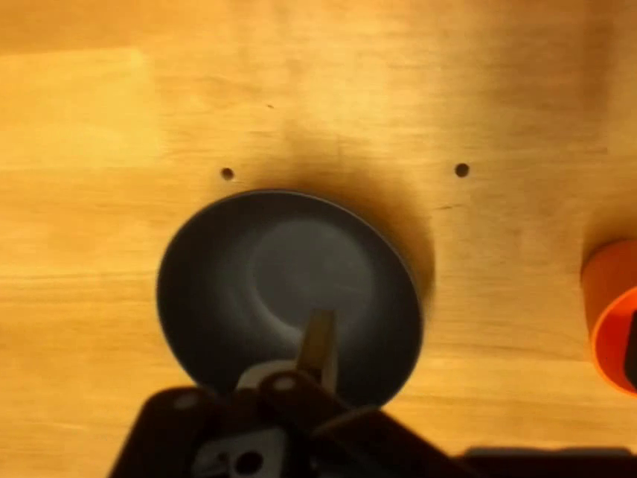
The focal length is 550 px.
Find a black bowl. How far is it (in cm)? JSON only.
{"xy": [273, 255], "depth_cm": 39.9}
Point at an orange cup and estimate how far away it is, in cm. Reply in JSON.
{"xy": [634, 278], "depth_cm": 29.1}
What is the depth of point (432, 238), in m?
0.38
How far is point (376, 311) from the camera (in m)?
0.40
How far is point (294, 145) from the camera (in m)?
0.36
